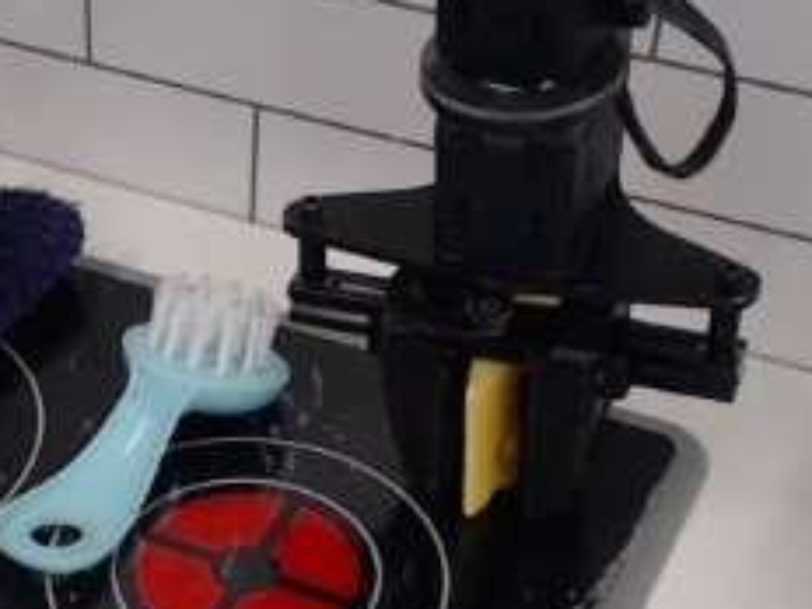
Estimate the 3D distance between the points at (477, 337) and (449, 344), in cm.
0.7
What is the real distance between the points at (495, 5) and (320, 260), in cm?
8.5
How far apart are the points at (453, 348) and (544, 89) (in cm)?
7.6
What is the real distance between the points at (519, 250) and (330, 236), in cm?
4.5
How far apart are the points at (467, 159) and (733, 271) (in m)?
0.062
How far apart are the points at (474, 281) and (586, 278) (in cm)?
2.3
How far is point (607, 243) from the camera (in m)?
0.457
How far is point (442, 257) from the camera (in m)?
0.456
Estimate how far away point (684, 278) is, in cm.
44.6
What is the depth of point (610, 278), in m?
0.448
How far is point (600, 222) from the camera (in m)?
0.463
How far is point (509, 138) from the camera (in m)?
0.429
